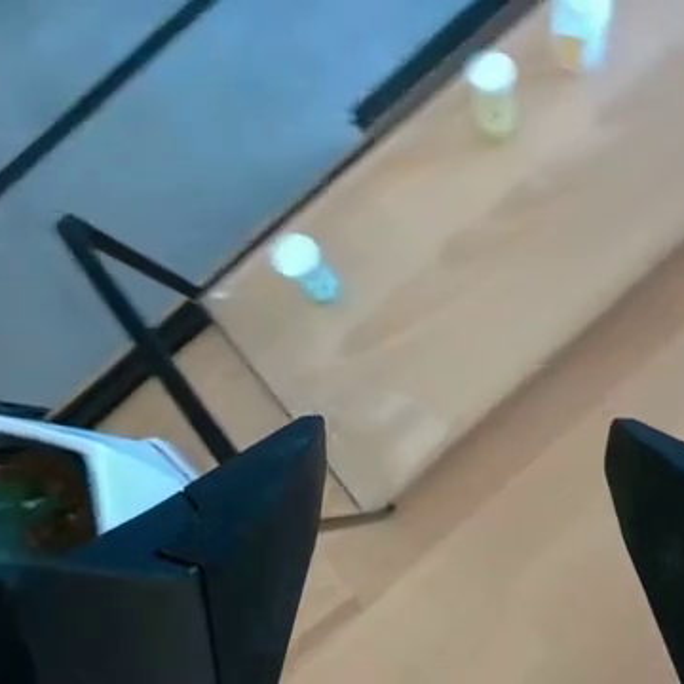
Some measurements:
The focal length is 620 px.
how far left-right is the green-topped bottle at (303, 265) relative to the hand left 7.5 centimeters
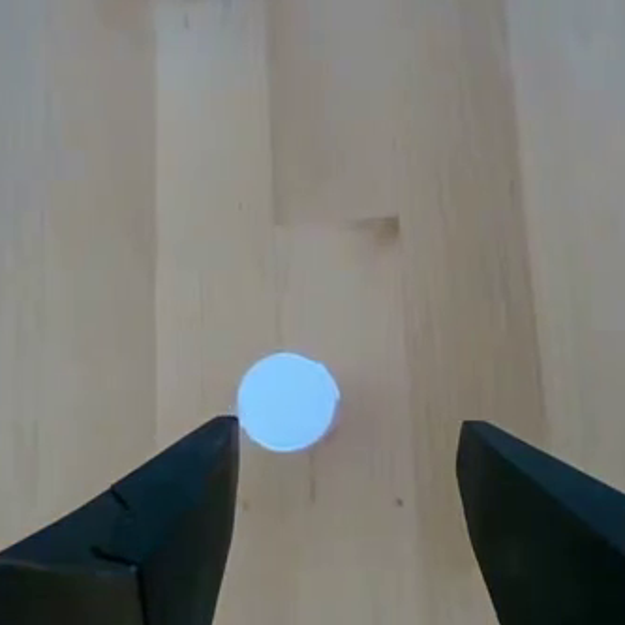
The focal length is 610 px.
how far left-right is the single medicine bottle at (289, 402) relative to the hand left 1.2 centimeters
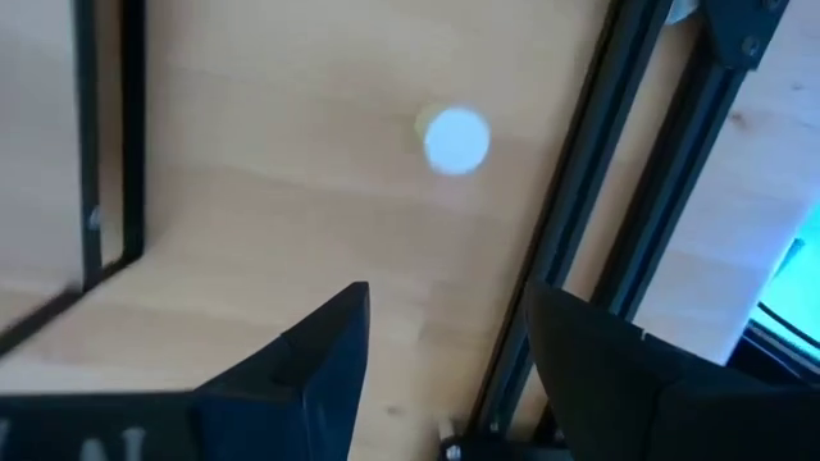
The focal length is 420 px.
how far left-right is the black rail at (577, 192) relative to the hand right 8.2 centimeters
